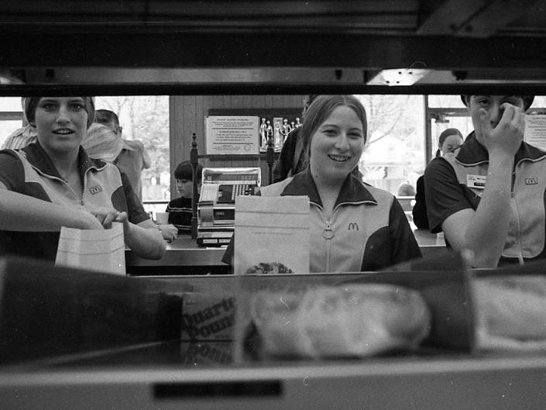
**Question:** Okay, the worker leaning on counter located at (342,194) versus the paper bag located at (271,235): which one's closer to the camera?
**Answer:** The paper bag is closer to the camera.

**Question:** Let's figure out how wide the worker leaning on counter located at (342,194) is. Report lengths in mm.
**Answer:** Approximately 497 mm.

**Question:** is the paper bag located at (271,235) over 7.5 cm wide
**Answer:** yes

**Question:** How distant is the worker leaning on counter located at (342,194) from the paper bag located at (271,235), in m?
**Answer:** 0.573 m or so.

